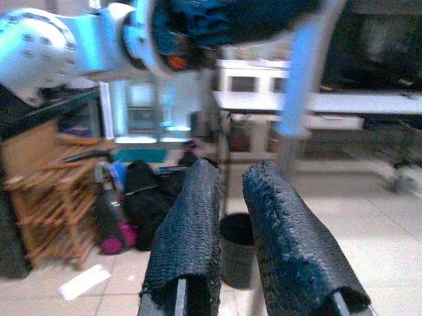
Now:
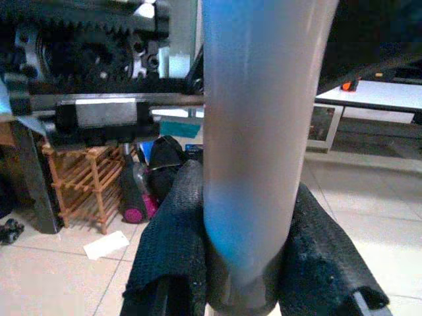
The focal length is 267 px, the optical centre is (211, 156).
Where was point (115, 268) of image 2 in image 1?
[96, 305]
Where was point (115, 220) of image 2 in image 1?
[91, 254]
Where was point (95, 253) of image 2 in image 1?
[72, 292]
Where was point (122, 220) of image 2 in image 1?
[100, 252]
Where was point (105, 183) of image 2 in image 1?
[78, 215]
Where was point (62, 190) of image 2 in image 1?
[30, 228]
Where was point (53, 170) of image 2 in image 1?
[17, 207]
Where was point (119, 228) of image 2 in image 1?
[97, 262]
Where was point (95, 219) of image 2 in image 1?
[70, 255]
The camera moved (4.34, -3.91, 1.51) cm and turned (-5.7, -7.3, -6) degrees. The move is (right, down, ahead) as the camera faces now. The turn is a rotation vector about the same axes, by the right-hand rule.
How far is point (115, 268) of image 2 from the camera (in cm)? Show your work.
Match in image 1: (96, 305)
Lens distortion: small
Without the rotation = (96, 305) rotated by (5.7, 7.3, 6) degrees = (126, 256)
Shift in y = 256 - 268 = -12 px
Pixels from centre = 256 - 156 = 100 px
Depth = (focal length * move down - pixels from centre * move ahead) / shift = (267 * (-3.91) - 100 * 1.51) / (-12) = (-1043.97 - 151) / (-12) = -1194.97 / (-12) = 99.6 cm
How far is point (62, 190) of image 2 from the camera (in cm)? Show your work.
Match in image 1: (30, 228)
Lens distortion: small
Without the rotation = (30, 228) rotated by (5.7, 7.3, 6) degrees = (74, 180)
Shift in x = 74 - 62 = 12 px
Pixels from centre = 74 - 211 = -137 px
Depth = (focal length * move right - pixels from centre * move ahead) / shift = (267 * 4.34 - (-137) * 1.51) / 12 = (1158.78 - (-206.87)) / 12 = 1365.65 / 12 = 113.8 cm
